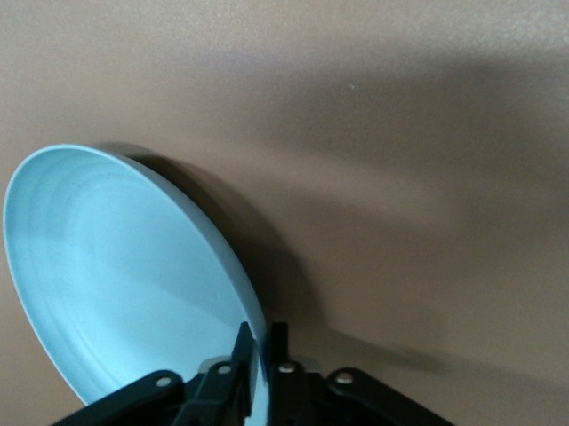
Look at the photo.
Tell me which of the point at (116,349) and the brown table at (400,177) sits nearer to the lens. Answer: the brown table at (400,177)
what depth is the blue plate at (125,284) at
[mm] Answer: around 199 mm
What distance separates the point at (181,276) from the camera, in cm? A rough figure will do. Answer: around 18 cm
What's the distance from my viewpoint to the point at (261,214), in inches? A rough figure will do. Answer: around 6 in
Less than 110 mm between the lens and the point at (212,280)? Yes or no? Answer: no
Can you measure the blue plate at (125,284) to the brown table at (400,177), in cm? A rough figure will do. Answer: around 16 cm
